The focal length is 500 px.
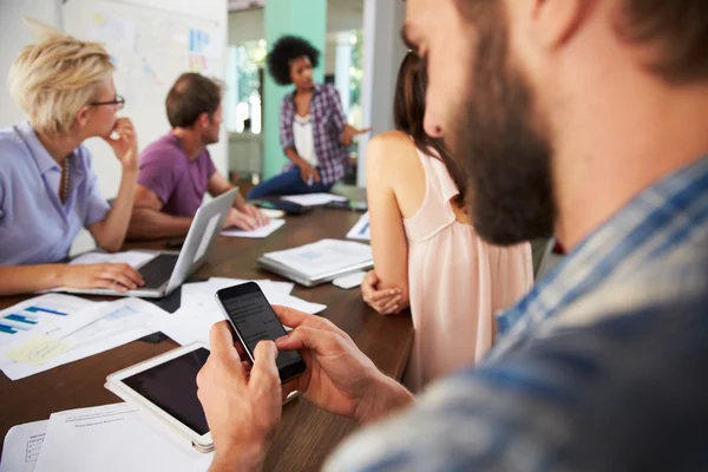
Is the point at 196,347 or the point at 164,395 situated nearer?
the point at 164,395

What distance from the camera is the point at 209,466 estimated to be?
55cm

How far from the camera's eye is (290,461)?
626 mm

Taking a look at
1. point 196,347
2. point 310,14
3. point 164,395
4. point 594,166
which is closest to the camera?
point 594,166

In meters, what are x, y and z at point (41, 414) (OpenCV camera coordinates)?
(-0.44, 0.25, 0.69)

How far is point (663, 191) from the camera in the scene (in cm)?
28

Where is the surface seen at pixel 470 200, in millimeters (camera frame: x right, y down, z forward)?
(127, -39, 544)

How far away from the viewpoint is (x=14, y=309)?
1024mm

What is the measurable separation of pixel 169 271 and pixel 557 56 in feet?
3.66

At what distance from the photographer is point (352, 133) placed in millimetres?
3471

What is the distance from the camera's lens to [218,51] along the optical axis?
3.62 metres

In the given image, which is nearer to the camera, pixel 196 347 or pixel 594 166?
pixel 594 166

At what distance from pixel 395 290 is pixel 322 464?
0.55 metres

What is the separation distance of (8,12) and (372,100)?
2.85m

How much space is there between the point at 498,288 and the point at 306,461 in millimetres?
757

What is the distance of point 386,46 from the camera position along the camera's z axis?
14.7 feet

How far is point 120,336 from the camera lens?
36.6 inches

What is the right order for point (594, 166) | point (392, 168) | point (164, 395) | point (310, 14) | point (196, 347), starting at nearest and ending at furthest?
point (594, 166)
point (164, 395)
point (196, 347)
point (392, 168)
point (310, 14)

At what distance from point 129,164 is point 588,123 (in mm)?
1642

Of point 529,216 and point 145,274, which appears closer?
point 529,216

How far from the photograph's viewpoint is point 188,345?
87 cm

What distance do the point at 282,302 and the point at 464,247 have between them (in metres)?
0.44

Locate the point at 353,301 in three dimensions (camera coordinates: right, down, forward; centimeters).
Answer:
(0, 15, 117)
